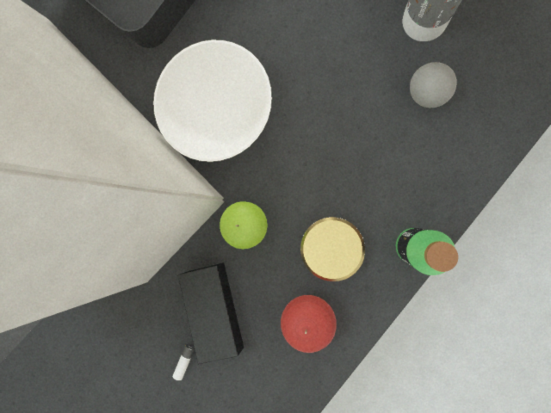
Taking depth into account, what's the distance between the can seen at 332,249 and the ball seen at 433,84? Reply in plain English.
Estimated: 24.1cm.
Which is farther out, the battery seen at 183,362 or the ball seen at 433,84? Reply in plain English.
The battery is deeper.
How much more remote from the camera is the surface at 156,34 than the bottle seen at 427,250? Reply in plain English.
It's 18.1cm deeper.
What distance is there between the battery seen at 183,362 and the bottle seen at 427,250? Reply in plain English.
About 38.0cm apart.
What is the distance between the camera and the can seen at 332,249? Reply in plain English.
I'd estimate 52.9cm.
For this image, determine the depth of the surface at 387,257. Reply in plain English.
55.1cm or so.
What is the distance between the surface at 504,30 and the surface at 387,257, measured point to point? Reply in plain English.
roughly 34.2cm
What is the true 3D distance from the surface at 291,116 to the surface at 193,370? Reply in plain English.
39.8cm or so.
